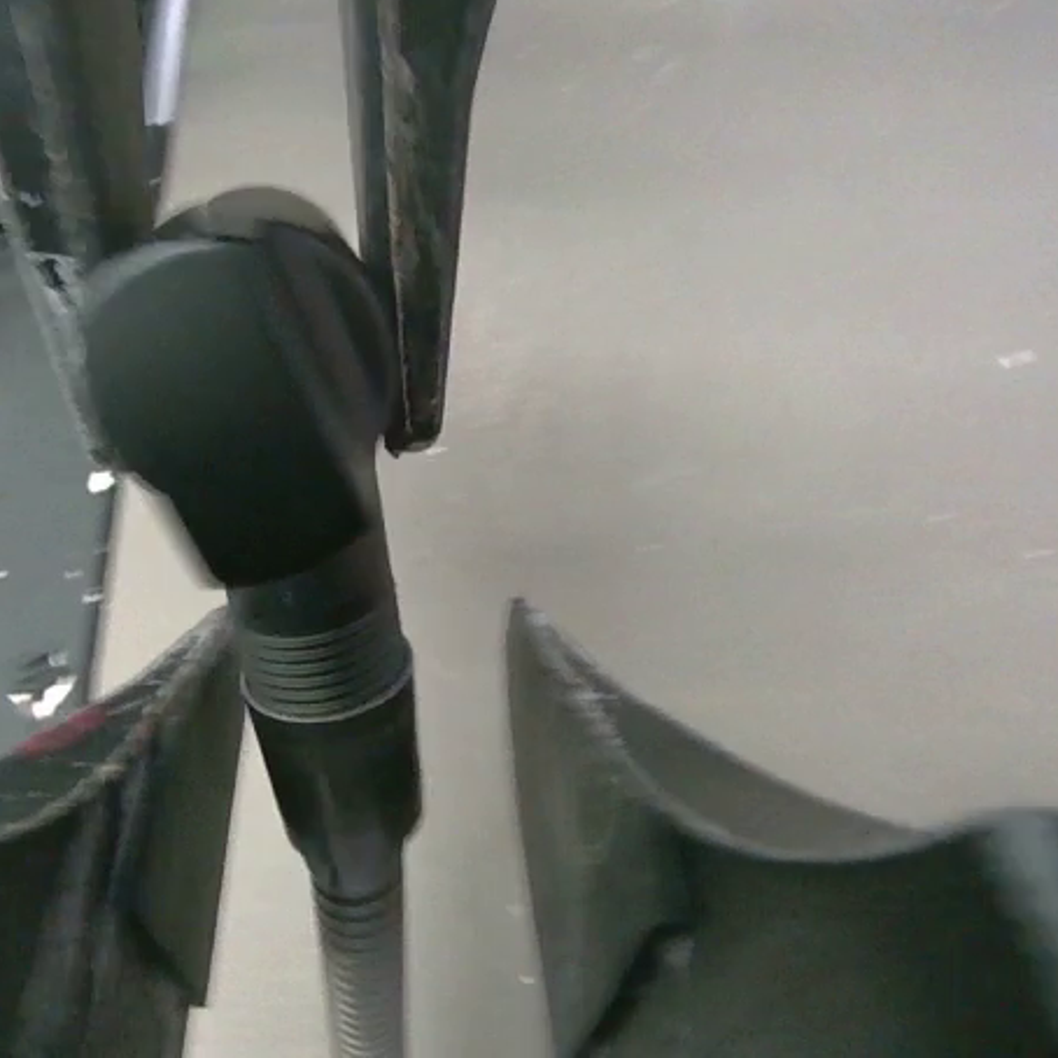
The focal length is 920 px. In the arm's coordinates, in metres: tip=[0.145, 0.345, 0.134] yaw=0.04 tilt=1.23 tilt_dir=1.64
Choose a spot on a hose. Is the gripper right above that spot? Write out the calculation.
Hose: at (362, 991)
Going straight down, the gripper lands at: (380, 630)
Offset right in the picture: about -0.002 m
Offset up in the picture: about -0.053 m
Picture right, in the arm's axes = (cos(yaw), sin(yaw)) = (cos(0.04), sin(0.04)) = (0.999, 0.040)
Picture up, in the arm's axes = (-sin(yaw), cos(yaw)) = (-0.040, 0.999)
Move = offset right * picture right + offset up * picture up = -0.002 * (0.999, 0.040) + (-0.053) * (-0.040, 0.999) = (0.000, -0.053) m
Target = tip + move = (0.145, 0.345) + (0.000, -0.053) = (0.145, 0.292) m
Length of the move = sqrt(0.000^2 + (-0.053)^2) = 0.053 m
Lined up (within 0.02 m)? 0.053 >= 0.02, so no
